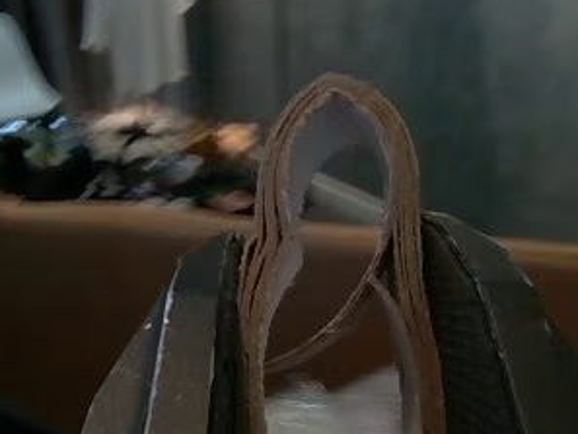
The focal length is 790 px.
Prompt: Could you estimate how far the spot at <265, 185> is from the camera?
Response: Depth: 10.8 cm.

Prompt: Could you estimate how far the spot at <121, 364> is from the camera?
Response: Depth: 8.2 cm.

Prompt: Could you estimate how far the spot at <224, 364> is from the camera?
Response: Depth: 8.3 cm.

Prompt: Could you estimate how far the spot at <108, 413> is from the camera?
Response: Depth: 7.7 cm.

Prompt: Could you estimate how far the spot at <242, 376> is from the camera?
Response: Depth: 8.9 cm.

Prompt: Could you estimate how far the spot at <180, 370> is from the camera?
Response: Depth: 7.9 cm.

